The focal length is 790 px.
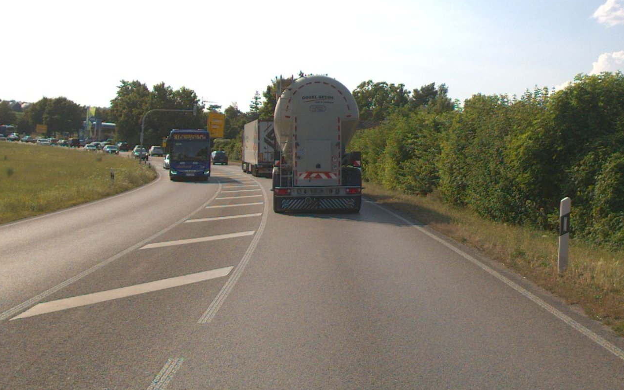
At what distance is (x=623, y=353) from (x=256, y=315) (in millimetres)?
3485

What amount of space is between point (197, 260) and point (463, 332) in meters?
6.08

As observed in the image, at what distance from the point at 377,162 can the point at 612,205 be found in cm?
2761

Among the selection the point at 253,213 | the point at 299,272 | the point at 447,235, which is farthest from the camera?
the point at 253,213

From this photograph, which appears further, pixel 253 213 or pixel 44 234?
pixel 253 213

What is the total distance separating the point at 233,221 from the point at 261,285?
32.8ft

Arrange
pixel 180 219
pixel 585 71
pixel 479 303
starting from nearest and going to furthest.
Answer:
pixel 479 303 < pixel 585 71 < pixel 180 219

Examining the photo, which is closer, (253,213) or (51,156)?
(253,213)

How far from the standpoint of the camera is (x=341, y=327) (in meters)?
7.37

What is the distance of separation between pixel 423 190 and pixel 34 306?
25.5 meters

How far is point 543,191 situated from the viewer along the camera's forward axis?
17.8m

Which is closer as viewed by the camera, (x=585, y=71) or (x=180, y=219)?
(x=585, y=71)

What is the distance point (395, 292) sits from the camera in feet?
30.5

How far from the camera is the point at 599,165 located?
15954 millimetres

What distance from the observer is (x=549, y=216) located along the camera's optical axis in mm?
17662

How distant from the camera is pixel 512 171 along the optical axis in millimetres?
18676

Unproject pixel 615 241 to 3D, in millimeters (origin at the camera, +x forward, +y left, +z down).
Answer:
(14477, -5656, 836)

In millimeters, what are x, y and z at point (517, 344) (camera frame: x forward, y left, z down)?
(6662, -1737, 1208)

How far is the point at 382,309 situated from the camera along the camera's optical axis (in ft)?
27.0

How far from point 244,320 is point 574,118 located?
37.8 ft

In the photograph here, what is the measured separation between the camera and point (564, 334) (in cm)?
707

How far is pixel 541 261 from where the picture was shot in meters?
11.2

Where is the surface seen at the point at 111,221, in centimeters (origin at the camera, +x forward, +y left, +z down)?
(1974, 486, 61)
